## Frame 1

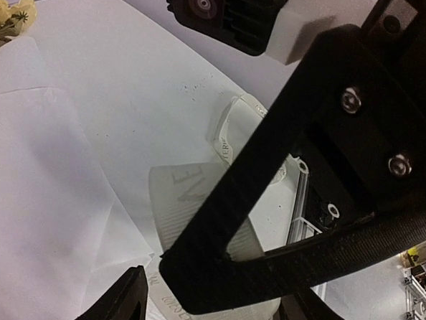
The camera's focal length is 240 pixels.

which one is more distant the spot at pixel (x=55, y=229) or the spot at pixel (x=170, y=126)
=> The spot at pixel (x=170, y=126).
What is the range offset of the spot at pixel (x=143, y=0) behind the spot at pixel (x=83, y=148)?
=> 32.5 centimetres.
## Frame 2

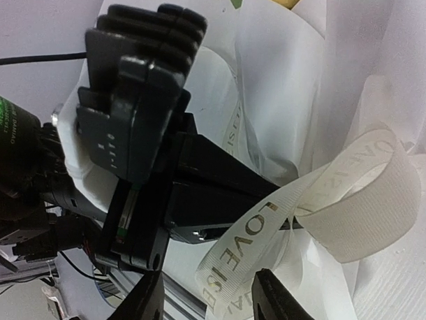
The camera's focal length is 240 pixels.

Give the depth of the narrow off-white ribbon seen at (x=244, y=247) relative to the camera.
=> 9.4 centimetres.
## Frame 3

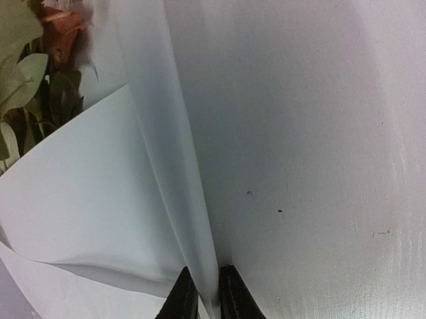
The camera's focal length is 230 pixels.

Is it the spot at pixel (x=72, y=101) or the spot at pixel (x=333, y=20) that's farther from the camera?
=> The spot at pixel (x=72, y=101).
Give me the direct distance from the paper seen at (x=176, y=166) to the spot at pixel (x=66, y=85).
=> 7.0 centimetres.
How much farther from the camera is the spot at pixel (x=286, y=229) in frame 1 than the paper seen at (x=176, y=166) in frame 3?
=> 30.2 centimetres.
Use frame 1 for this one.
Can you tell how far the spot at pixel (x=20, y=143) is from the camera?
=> 18.9 centimetres.
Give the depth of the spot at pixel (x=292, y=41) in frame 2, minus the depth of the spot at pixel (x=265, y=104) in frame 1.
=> -49.1 centimetres.
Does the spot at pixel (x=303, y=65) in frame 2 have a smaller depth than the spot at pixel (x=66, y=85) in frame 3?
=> No.
